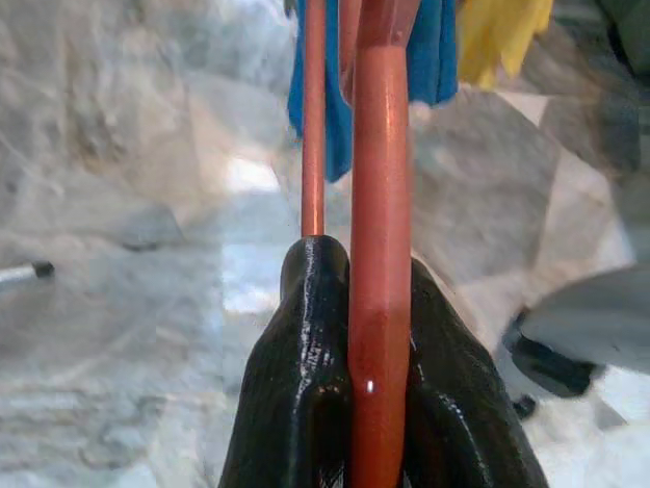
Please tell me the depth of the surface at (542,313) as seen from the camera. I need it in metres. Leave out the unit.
0.404
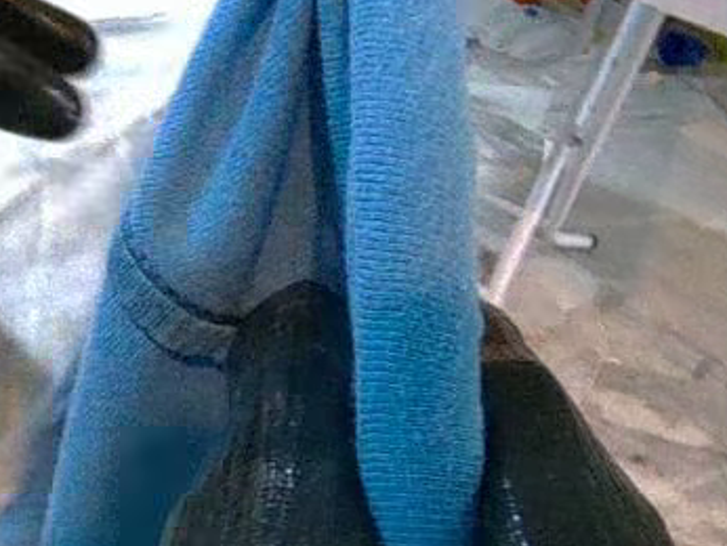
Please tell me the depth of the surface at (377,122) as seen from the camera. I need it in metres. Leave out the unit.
0.068
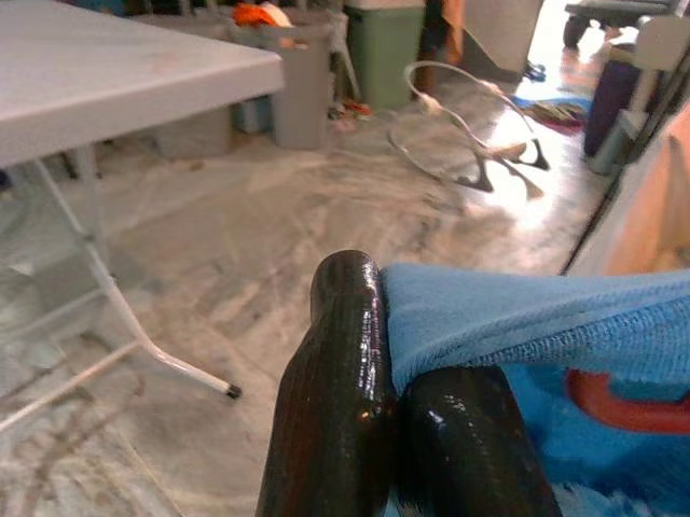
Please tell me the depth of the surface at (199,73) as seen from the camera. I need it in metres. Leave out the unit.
0.504
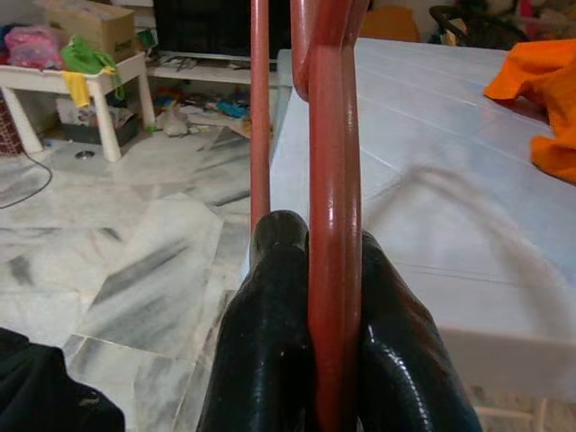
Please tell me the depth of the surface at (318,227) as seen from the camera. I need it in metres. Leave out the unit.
0.061
